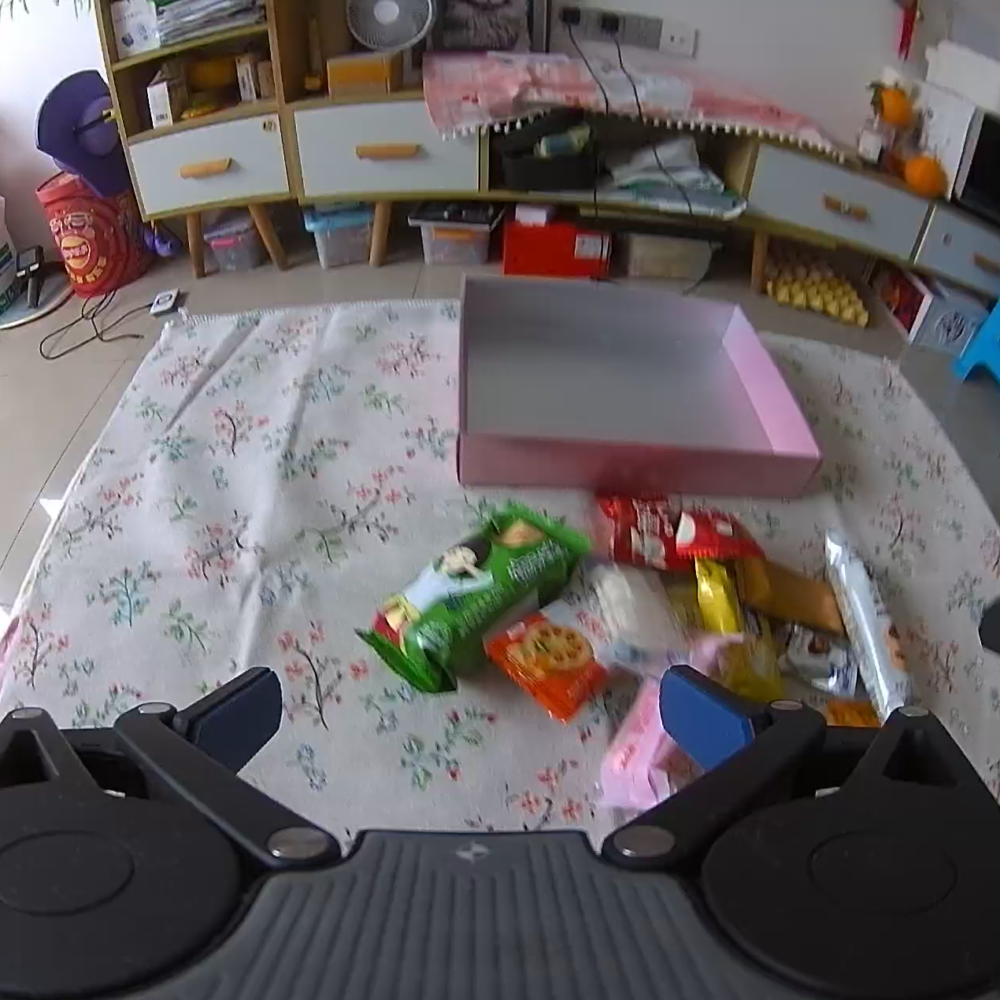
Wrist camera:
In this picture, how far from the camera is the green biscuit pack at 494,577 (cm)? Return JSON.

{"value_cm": 28.0}

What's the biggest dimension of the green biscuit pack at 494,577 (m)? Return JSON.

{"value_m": 0.115}

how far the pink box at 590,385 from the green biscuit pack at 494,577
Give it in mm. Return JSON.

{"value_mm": 225}

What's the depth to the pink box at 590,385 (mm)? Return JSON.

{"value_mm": 439}

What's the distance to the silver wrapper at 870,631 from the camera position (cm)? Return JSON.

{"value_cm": 28.4}

